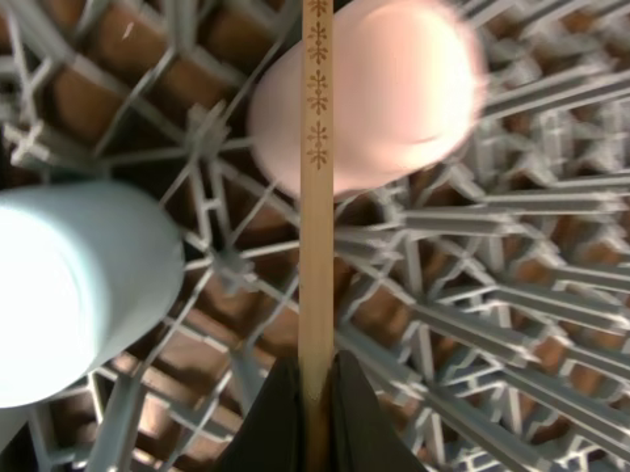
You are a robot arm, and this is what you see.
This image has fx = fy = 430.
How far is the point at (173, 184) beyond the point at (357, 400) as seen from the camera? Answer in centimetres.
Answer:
About 13.0cm.
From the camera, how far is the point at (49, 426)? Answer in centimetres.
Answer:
About 20.0cm.
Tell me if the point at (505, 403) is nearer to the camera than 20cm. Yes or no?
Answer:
No.
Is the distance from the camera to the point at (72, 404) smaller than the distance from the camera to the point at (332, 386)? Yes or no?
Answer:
No.
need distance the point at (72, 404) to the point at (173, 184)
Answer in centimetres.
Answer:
About 12.0cm.
